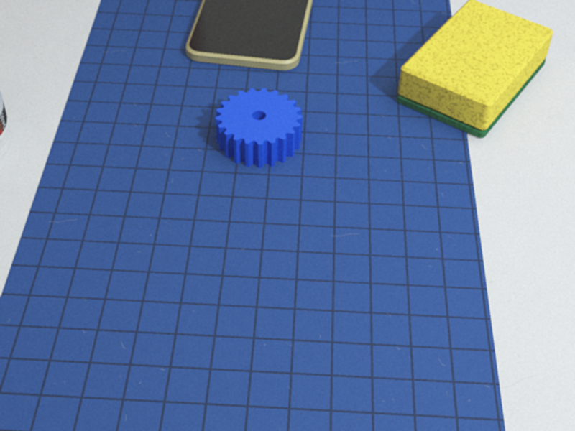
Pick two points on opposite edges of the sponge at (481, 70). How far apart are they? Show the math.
Actual span ≈ 6.7 cm
Edge pixels: (435, 33), (515, 99)
Span in pixels = √((515 − 435)² + (99 − 33)²) = 104 px
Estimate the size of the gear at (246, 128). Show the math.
Actual span ≈ 5.0 cm
Edge pixels: (216, 128), (301, 128)
Span in pixels = 301 − 216 = 85 px
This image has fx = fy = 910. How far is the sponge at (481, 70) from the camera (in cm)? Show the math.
Distance from the camera = focal length × actual span ÷ span in pixels = 910 × 6.7 ÷ 104 = 58.6 cm
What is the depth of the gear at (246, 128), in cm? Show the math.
Distance from the camera = focal length × actual span ÷ span in pixels = 910 × 5.0 ÷ 85 = 53.5 cm
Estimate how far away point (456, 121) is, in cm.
57.0
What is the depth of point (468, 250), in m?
0.504
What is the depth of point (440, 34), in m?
0.594
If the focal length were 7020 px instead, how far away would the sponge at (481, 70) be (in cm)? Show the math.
Distance from the camera = focal length × actual span ÷ span in pixels = 7020 × 6.7 ÷ 104 = 452.2 cm
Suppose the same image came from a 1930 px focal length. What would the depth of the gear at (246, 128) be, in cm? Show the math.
Distance from the camera = focal length × actual span ÷ span in pixels = 1930 × 5.0 ÷ 85 = 113.5 cm
